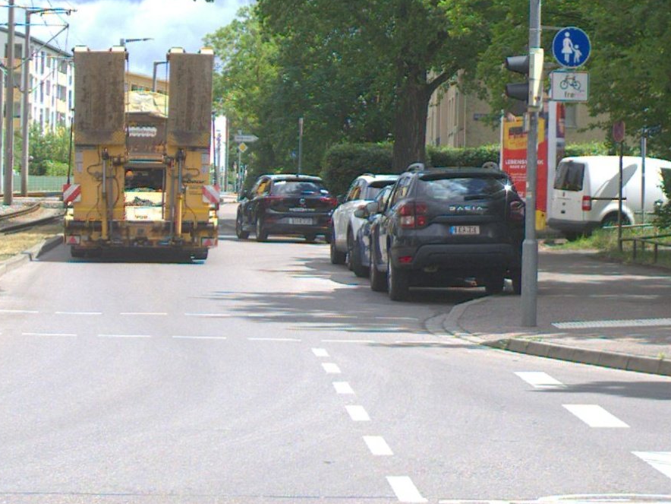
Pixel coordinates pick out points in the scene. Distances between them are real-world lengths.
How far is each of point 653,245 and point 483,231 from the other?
46.3ft

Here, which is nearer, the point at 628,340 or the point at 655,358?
the point at 655,358

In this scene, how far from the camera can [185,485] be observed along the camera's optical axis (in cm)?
1290

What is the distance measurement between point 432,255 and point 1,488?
1956cm

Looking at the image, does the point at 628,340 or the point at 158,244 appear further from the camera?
the point at 158,244

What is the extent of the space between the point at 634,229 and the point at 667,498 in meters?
40.6

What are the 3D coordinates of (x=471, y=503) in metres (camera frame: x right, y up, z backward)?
(0.65, -1.18, -12.41)

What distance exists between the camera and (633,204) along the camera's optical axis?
53.9 meters

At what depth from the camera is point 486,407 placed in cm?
1755

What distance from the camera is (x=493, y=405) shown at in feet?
58.6

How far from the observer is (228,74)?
42251 mm

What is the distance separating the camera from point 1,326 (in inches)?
1014

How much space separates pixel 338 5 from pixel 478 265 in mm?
36152

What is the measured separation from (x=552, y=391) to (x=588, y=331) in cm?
646

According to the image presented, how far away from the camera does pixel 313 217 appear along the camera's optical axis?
54.6 metres

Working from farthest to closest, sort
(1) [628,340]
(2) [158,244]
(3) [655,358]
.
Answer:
(2) [158,244] > (1) [628,340] > (3) [655,358]

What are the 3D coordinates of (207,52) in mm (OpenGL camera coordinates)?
(-2075, 3215, -42171)

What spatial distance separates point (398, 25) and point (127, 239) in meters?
26.1

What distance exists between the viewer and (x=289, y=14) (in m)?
64.5

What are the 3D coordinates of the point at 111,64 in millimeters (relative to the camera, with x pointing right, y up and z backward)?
(-3621, 3012, -41965)

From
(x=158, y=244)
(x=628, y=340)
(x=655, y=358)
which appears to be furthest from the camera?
(x=158, y=244)

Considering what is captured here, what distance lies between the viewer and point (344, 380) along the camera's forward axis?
19.4 meters
